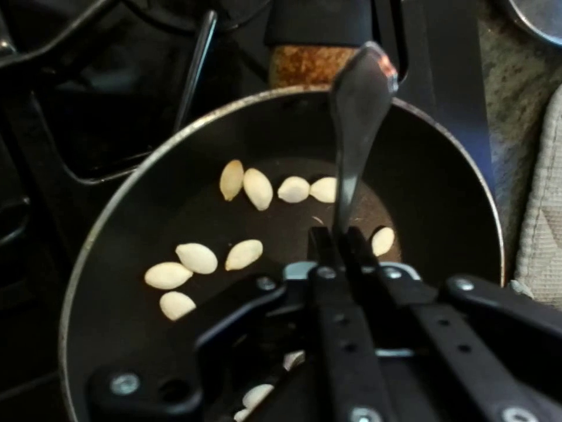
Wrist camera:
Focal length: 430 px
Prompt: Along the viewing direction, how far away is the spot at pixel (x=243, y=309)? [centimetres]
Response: 10.8

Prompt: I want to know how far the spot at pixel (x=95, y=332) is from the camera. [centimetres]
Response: 16.4

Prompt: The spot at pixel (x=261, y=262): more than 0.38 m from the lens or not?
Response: no

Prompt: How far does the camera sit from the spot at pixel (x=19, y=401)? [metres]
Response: 0.187

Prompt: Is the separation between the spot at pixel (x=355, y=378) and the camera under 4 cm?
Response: no

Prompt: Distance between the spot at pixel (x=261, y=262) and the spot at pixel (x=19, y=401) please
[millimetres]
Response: 127

